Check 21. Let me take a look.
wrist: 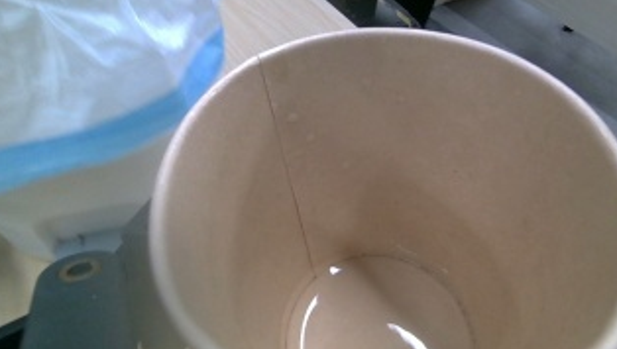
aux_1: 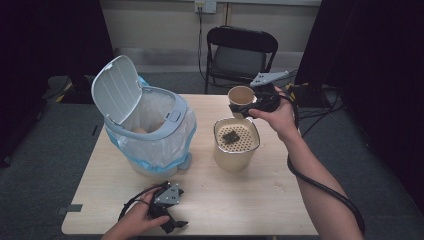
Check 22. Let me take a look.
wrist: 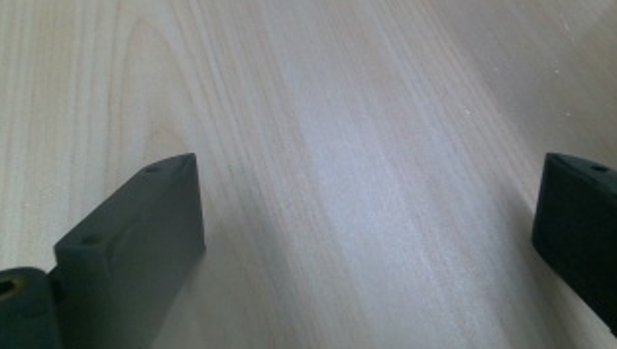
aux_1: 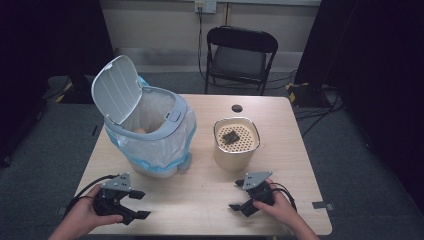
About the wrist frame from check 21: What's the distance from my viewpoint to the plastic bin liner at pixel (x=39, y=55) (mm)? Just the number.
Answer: 174
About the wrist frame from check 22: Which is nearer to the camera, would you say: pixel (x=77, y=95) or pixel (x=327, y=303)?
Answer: pixel (x=327, y=303)
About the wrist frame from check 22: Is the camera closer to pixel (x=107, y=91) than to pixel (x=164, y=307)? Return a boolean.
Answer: false
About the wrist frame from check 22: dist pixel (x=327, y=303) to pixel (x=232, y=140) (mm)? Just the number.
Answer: 50
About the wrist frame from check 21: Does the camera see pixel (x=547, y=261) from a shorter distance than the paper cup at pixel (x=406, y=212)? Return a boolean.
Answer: true
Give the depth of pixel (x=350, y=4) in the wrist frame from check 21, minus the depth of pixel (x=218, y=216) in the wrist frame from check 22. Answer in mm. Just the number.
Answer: 1625
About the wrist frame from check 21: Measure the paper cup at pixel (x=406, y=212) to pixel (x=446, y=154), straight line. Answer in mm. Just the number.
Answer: 40
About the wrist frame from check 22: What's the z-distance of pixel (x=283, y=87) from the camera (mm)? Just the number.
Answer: 124
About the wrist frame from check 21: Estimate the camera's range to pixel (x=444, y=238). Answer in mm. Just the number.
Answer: 152
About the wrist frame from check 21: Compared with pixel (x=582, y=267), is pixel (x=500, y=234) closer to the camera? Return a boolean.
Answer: false
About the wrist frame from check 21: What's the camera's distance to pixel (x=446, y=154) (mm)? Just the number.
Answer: 122
